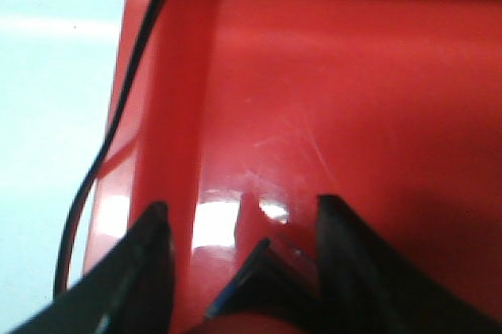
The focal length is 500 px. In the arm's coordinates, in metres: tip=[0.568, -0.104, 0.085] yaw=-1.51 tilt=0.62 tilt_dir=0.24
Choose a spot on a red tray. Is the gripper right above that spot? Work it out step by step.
Red tray: pixel (388, 75)
Spot straight below the gripper: (252, 239)
Offset right in the image ≈ 0.043 m
Offset up in the image ≈ 0.053 m
Image right, in the arm's axes = (cos(yaw), sin(yaw)) = (cos(-1.51), sin(-1.51)) = (0.061, -0.998)
Image up, in the arm's axes = (-sin(yaw), cos(yaw)) = (0.998, 0.061)
Move = offset right * image right + offset up * image up = 0.043 * (0.061, -0.998) + 0.053 * (0.998, 0.061) = (0.056, -0.040) m
Goal = tip + move = (0.568, -0.104) + (0.056, -0.040) = (0.624, -0.144) m
Distance to move = sqrt(0.056^2 + (-0.040)^2) = 0.069 m
Lined up (within 0.02 m)? 0.069 >= 0.02, so no
